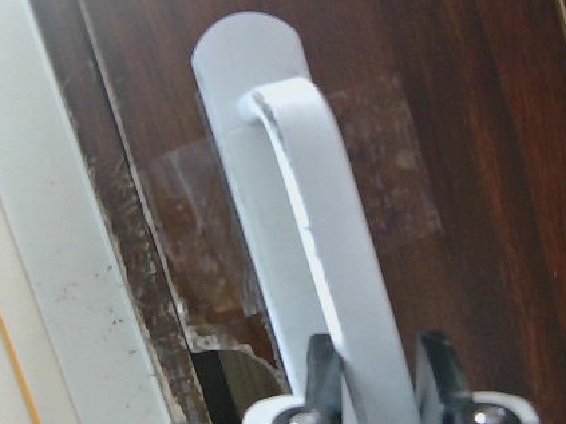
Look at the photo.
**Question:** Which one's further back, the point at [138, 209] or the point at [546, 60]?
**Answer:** point at [546, 60]

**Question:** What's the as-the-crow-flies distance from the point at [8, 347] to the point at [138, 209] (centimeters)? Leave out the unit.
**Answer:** 6.1

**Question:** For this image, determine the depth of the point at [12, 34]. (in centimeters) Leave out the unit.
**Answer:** 20.7

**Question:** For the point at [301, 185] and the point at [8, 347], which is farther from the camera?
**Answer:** point at [8, 347]

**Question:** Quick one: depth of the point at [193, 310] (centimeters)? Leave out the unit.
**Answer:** 21.4

